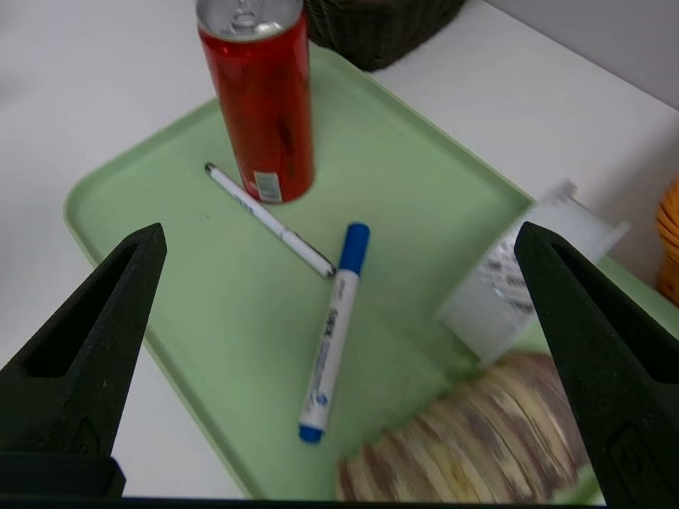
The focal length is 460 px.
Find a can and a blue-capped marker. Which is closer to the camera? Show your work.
Can: pixel (253, 30), depth ≈ 22.2 cm
Blue-capped marker: pixel (315, 408), depth ≈ 26.1 cm
Depths: 22.2 < 26.1
Answer: can
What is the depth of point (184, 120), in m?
0.388
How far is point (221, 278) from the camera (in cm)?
32.2
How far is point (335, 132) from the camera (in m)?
0.378
